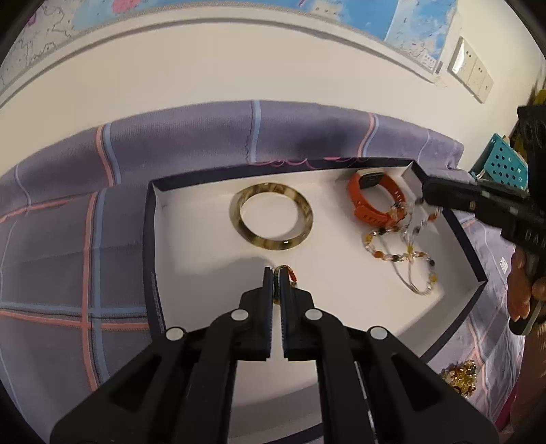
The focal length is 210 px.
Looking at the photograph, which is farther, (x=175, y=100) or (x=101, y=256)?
(x=175, y=100)

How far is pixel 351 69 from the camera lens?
19.5cm

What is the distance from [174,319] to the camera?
0.364 feet

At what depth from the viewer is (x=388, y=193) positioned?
21.4cm

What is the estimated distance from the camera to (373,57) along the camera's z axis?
0.183 m

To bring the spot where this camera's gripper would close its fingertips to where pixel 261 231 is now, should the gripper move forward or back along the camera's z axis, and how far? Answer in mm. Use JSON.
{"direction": "forward", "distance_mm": 28}

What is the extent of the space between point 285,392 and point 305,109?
0.265 metres

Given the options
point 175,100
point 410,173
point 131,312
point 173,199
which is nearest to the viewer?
point 131,312

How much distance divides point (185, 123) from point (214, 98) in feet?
0.133

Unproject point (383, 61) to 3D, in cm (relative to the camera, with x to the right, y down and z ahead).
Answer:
(14.4, -20.9, 18.9)

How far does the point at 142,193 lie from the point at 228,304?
0.121 metres

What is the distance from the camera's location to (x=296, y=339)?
6.9 centimetres

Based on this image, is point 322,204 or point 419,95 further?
point 419,95

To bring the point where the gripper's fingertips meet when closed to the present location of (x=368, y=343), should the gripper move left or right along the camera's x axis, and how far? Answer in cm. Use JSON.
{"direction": "right", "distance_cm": 3.5}

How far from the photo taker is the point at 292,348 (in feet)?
0.214

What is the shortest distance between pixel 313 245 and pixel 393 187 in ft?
0.404

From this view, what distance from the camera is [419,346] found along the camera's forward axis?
120 mm

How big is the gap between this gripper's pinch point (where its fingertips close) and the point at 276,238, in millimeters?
34

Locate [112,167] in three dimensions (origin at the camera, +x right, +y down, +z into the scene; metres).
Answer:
(-0.176, -0.058, 0.172)

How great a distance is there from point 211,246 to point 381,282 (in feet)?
0.449

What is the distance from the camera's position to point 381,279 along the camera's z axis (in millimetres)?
153

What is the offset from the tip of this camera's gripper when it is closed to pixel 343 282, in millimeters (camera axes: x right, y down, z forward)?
(52, 11, 16)

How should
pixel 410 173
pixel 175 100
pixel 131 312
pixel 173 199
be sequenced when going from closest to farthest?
1. pixel 131 312
2. pixel 173 199
3. pixel 175 100
4. pixel 410 173

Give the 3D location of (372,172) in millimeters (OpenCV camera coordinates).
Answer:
(99, -49, 192)

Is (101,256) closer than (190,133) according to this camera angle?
Yes

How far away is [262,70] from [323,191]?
0.142m

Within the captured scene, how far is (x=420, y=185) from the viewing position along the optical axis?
0.727ft
